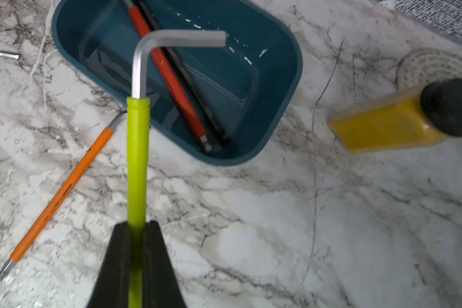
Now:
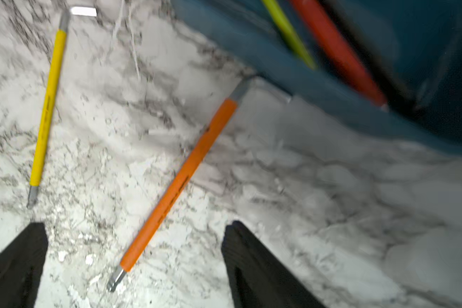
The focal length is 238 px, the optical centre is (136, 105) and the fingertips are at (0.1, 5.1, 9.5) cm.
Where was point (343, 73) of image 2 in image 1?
[183, 113]
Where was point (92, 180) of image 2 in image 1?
out of view
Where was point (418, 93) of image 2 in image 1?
[227, 128]
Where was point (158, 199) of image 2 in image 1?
[48, 203]
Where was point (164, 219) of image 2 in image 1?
[50, 219]
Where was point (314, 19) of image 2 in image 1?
[167, 76]
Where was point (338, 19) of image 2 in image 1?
[182, 77]
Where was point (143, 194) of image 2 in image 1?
[37, 200]
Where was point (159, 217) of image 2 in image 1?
[45, 217]
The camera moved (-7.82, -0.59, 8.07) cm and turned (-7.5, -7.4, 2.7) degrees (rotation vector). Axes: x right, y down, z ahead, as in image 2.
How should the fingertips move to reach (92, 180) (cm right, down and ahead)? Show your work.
Match in image 1: out of view, so can't triangulate
Depth ≈ 22.0 cm
Right of the camera ≈ -4.0 cm
Down from the camera ≈ 6.5 cm
Offset = (right, down, depth) - fingertips = (-4.0, 6.5, 22.0) - (0.1, 5.1, 9.5) = (-4.1, 1.4, 12.5) cm
Between the fingers? no
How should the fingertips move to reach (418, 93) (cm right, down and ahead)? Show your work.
Match in image 1: (227, 128)
Lens distortion: small
Corrected for the turn = (227, 128) rotated by (7.5, 7.4, -2.7) degrees = (264, 92)
Shift in x = 264 - 418 = -154 px
Pixels from centre = 264 - 136 = 128 px
Depth = (focal length * move right - pixels from centre * move ahead) / shift = (238 * (-7.82) - 128 * 8.07) / (-154) = (-1861.16 - 1032.96) / (-154) = -2894.12 / (-154) = 18.8 cm
Right of the camera ≈ 22.4 cm
Down from the camera ≈ -0.8 cm
Offset = (right, down, depth) - fingertips = (22.4, -0.8, 18.8) - (0.1, 5.1, 9.5) = (22.3, -5.9, 9.3) cm
Between the fingers? no
